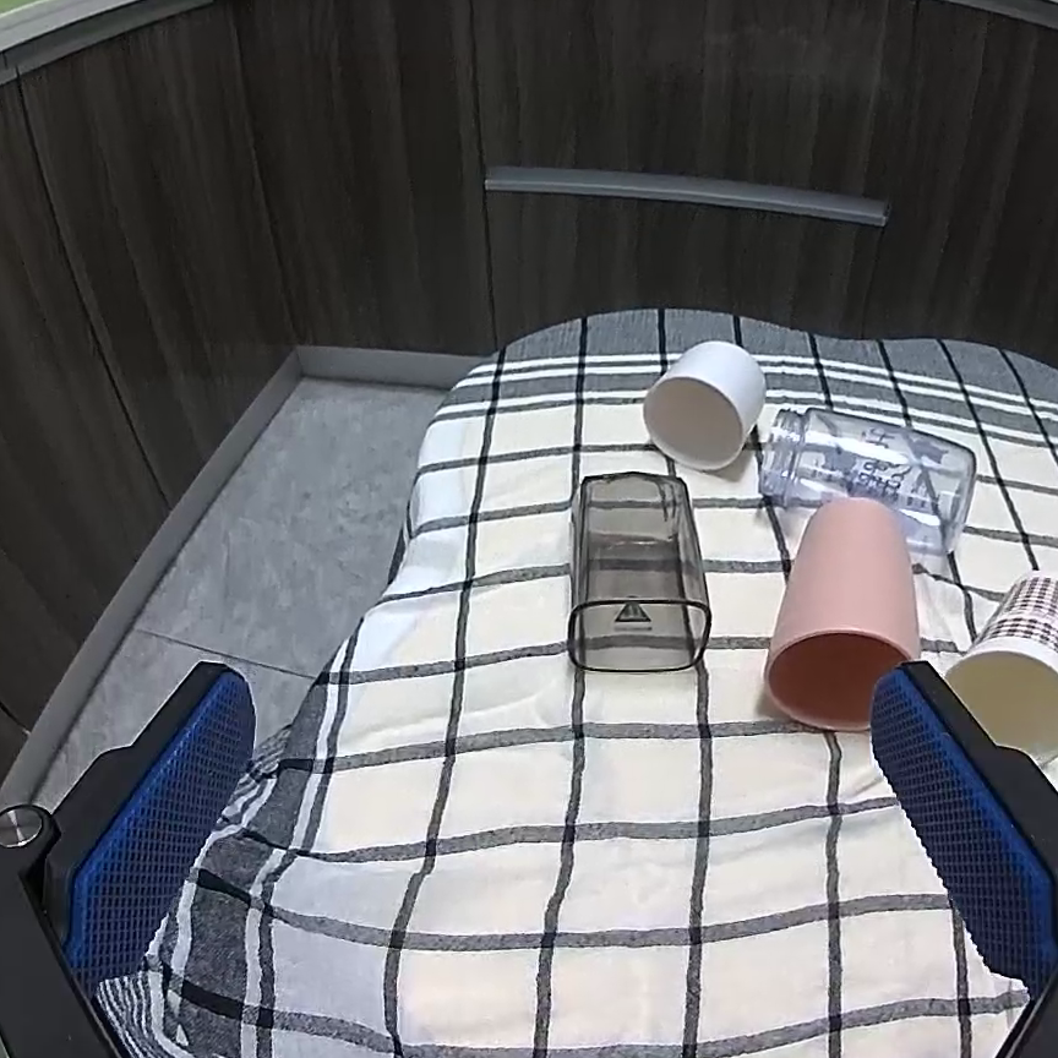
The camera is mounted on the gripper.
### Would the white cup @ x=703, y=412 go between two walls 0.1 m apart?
yep

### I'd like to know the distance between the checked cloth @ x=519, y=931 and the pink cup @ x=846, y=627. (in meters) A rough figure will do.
0.19 m

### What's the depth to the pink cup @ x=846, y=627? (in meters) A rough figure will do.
0.31 m

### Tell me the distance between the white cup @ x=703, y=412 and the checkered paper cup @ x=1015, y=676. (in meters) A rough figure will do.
0.25 m

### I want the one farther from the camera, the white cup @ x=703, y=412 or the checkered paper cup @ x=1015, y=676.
the white cup

